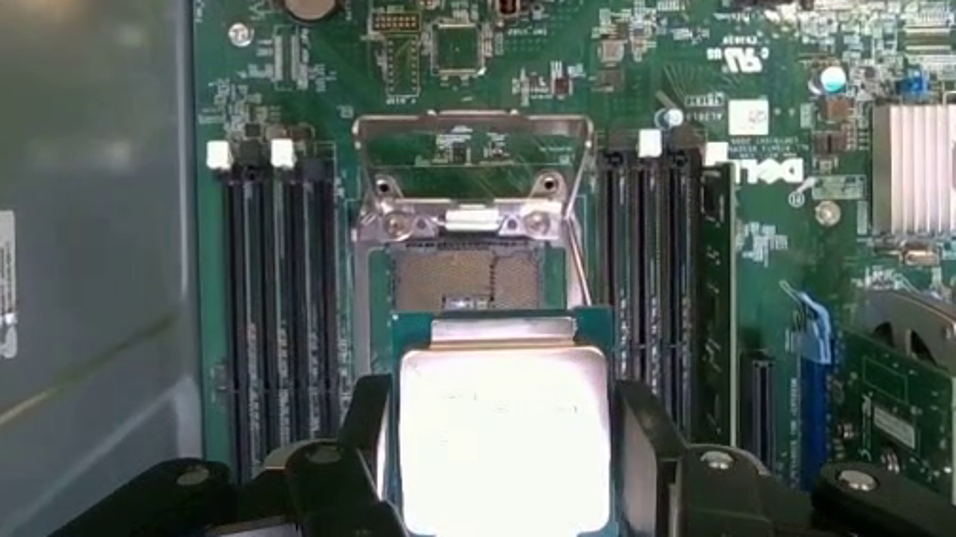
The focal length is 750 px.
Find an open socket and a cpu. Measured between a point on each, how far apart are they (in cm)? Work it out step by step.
Open socket: at (465, 272), depth ≈ 24.9 cm
Cpu: at (505, 450), depth ≈ 13.3 cm
Difference across the image ≈ 1.6 cm
Depth difference = 24.9 − 13.3 = 11.6 cm
Distance = √(difference across the image² + depth difference²) = √(1.6² + 11.6²) = 11.7 cm
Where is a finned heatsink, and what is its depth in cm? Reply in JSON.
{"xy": [953, 167], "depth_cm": 23.8}
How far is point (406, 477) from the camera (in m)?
0.134
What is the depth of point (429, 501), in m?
0.133
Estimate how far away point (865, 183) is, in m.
0.249
